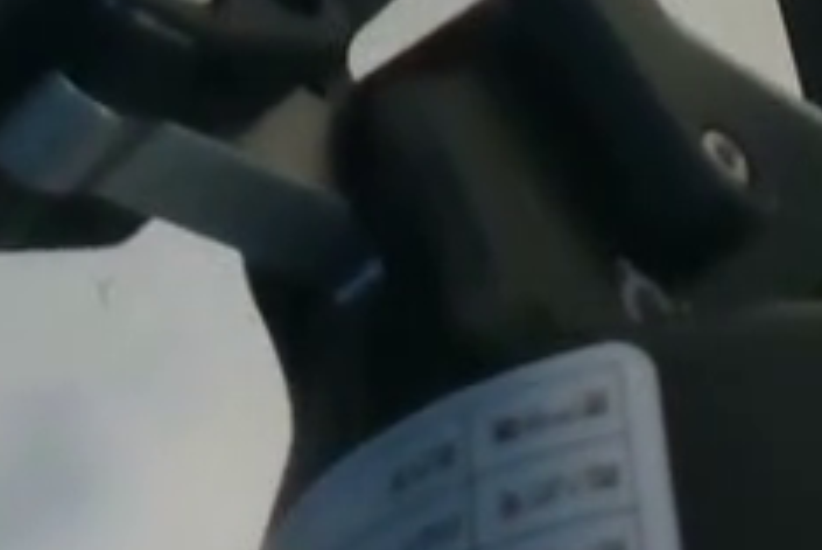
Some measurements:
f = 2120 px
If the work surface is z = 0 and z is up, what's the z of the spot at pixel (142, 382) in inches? About 0 inches.
